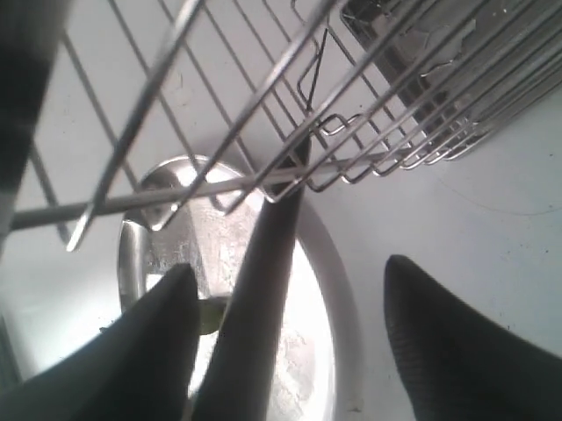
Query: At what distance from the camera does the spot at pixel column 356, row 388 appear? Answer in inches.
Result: 10.9
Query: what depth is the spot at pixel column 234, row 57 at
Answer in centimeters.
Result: 33.6
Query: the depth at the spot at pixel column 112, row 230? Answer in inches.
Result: 19.0
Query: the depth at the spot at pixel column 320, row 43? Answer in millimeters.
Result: 283
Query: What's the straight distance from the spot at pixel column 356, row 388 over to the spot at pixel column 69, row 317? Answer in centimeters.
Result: 43.3
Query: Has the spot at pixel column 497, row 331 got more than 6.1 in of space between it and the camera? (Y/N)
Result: N
